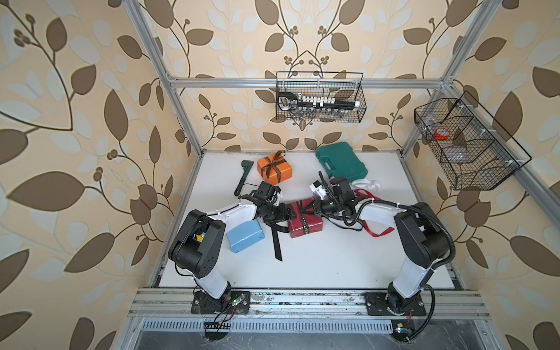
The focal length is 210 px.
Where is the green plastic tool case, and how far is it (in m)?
(339, 159), 1.132 m
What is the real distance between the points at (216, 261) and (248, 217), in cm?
15.9
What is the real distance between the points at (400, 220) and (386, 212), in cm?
7.4
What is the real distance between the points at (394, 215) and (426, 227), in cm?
8.7
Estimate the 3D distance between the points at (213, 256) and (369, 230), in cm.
67.5
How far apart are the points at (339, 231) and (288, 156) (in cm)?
50.0
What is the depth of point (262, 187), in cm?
75.6
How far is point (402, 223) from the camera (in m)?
0.497
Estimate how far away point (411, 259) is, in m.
0.521
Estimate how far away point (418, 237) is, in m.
0.488
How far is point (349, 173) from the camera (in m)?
1.055
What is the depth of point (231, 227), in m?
0.579
